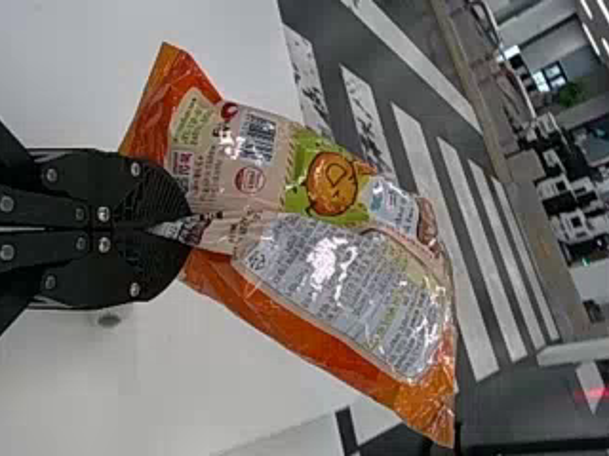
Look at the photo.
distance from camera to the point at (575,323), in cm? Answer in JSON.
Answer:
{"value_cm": 611.8}
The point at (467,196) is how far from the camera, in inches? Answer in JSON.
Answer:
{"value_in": 165.4}
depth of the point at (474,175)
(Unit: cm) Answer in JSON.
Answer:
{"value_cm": 482.5}
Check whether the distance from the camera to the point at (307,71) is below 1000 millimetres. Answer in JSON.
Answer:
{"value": false}
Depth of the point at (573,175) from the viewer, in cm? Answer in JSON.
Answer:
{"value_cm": 852.3}
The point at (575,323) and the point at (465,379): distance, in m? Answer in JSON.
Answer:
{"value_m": 4.691}
